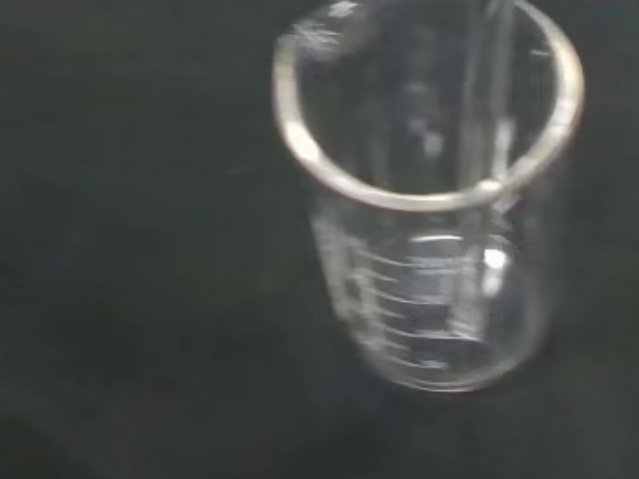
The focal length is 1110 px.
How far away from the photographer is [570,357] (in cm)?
31.6

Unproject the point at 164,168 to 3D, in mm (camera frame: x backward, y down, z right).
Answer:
(-374, -24, -51)

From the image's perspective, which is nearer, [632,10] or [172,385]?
[172,385]

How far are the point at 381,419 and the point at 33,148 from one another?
0.517ft

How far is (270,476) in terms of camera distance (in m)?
0.306

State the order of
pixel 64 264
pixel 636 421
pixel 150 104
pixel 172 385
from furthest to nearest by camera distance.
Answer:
pixel 150 104 > pixel 64 264 > pixel 172 385 > pixel 636 421

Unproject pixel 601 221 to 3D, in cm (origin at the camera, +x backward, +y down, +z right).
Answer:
(-34.2, -0.6, 8.8)

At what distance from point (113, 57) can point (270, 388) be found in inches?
5.89

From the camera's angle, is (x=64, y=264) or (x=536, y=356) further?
(x=64, y=264)

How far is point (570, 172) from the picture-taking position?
354 mm

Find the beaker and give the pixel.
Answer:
[434, 181]

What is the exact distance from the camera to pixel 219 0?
418mm

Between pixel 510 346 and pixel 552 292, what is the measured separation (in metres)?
0.019

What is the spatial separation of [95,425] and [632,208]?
17.4 cm

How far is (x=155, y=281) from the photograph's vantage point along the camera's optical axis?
13.69 inches

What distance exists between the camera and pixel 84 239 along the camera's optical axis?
14.19 inches

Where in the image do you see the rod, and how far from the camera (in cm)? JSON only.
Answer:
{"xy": [497, 28], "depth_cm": 26.7}

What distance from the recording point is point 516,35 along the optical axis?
0.866 feet

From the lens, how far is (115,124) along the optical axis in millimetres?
387
